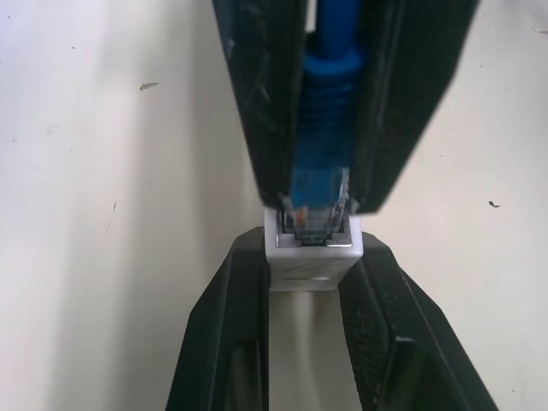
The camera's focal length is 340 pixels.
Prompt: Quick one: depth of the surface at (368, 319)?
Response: 6.5 cm

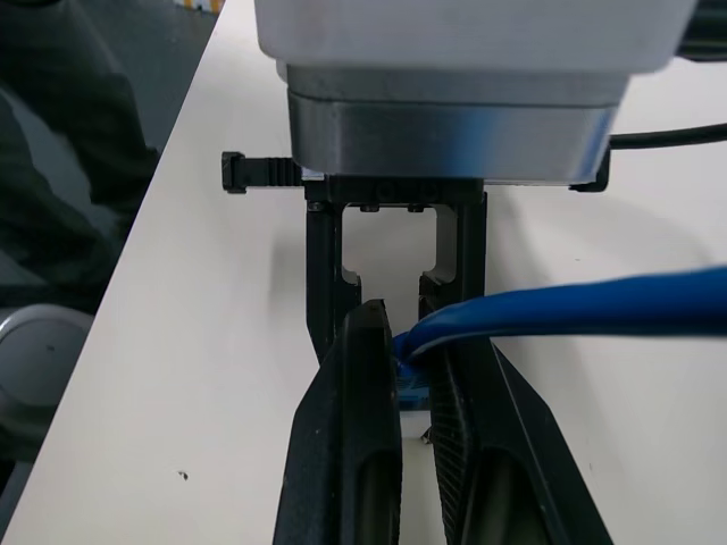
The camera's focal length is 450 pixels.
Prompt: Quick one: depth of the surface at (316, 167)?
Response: 6.9 cm

